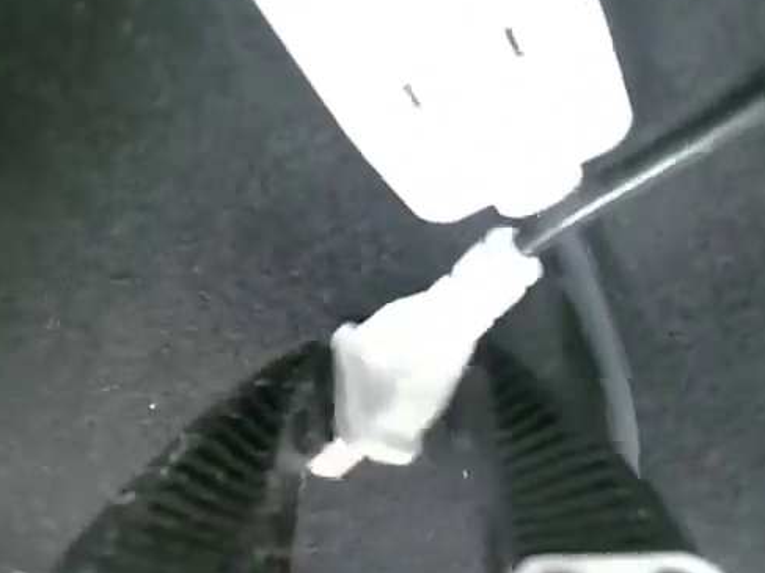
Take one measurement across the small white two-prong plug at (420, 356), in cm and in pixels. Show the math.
Physical size ≈ 1.9 cm
Edge pixels: (367, 320), (460, 384)
Apparent size = √((460 - 367)² + (384 - 320)²) = 113 px
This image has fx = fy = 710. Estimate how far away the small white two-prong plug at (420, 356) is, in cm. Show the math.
Distance from the camera = focal length · physical size / apparent size = 710 · 1.9 / 113 = 11.9 cm
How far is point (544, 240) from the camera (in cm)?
10.8
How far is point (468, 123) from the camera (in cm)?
9.8
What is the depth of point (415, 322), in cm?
11.6
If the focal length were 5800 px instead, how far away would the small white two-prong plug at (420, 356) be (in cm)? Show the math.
Distance from the camera = focal length · physical size / apparent size = 5800 · 1.9 / 113 = 97.5 cm
